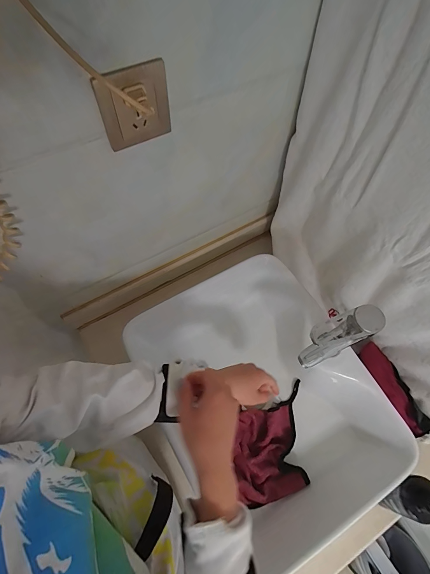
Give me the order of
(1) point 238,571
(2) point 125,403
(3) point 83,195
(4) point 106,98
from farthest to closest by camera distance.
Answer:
(3) point 83,195 → (2) point 125,403 → (4) point 106,98 → (1) point 238,571

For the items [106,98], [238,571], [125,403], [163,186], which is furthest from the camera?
[163,186]

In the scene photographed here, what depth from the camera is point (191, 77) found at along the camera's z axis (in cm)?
38.6

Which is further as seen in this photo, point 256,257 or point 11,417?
point 256,257

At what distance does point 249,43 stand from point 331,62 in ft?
0.40

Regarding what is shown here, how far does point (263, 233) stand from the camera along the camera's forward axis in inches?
32.15

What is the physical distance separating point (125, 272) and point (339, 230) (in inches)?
17.50

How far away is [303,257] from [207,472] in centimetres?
56.2

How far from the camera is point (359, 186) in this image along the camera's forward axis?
488 millimetres

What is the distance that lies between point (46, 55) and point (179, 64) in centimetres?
15.4

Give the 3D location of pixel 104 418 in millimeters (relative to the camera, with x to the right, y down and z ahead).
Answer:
(-138, 165, 368)

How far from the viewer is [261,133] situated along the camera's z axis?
0.55m

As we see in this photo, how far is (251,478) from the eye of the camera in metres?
0.55

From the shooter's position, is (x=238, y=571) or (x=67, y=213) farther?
(x=67, y=213)

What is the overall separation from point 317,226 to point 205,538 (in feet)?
1.89

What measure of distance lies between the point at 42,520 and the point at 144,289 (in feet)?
1.73

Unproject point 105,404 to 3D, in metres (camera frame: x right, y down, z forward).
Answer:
(-0.137, 0.147, 0.368)

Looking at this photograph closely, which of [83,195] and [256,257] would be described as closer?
[83,195]

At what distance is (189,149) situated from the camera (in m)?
0.48

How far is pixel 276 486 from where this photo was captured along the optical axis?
54.7 centimetres

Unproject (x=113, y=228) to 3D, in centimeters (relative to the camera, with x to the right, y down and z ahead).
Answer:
(-17.6, -10.1, 52.7)

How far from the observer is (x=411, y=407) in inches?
23.97

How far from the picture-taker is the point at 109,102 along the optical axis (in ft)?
1.14
